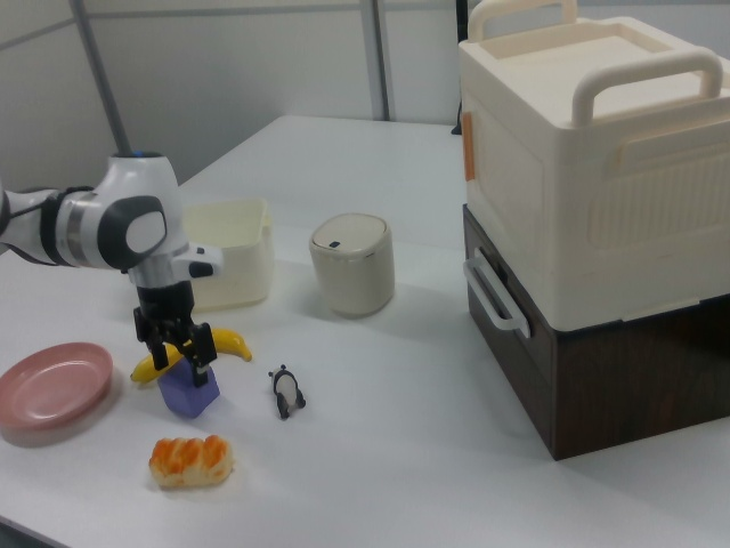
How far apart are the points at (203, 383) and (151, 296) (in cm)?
15.5
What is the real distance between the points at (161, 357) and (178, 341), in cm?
9.5
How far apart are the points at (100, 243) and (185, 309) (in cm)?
19.6
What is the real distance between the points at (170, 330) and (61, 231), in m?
0.228
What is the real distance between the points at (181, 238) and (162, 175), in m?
0.095
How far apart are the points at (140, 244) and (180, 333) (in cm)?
18.5
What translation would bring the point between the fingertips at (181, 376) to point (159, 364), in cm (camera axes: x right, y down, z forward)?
-4.0, -1.5, 1.6
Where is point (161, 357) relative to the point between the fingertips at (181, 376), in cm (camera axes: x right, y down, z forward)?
-3.6, -2.6, 1.7
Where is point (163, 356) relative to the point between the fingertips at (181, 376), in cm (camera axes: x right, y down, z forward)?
-3.4, -2.7, 2.1
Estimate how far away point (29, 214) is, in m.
0.848
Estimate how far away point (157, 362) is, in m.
1.071
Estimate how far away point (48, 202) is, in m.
0.854
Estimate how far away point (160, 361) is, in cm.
107.5
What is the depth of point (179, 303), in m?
0.978
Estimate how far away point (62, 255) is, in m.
0.852
